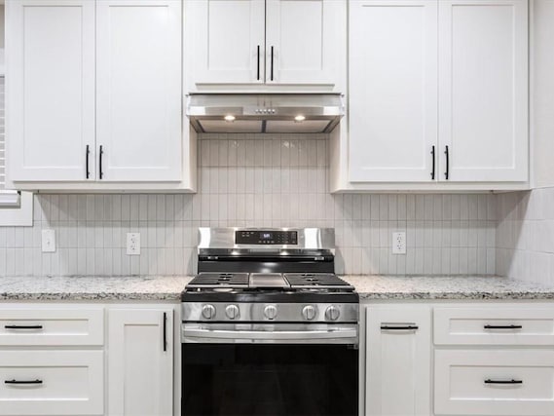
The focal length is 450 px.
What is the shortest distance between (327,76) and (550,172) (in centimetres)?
109

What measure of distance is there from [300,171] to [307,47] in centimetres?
67

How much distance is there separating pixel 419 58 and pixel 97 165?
1.59 meters

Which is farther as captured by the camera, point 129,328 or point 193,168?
point 193,168

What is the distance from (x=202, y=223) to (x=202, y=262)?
22cm

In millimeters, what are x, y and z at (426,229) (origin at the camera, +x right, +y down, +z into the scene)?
(826, 118, 2515)

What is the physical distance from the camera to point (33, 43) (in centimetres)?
209

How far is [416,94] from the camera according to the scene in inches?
84.5

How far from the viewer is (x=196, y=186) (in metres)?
2.43

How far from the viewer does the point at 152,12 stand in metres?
2.10

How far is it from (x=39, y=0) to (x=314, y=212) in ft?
5.59

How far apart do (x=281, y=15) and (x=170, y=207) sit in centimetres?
113

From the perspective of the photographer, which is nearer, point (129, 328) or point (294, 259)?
point (129, 328)

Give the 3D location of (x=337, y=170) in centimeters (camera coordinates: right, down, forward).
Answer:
(30, -18, 225)

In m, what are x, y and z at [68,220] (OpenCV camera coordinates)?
(-1.14, 0.07, 2.44)

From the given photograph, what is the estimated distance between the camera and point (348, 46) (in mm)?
2141

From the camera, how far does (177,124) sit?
6.93ft

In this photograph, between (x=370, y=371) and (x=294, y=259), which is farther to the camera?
(x=294, y=259)

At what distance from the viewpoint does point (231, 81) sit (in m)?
2.09

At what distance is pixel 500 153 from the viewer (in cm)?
217

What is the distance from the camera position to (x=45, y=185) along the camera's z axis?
2.12 meters
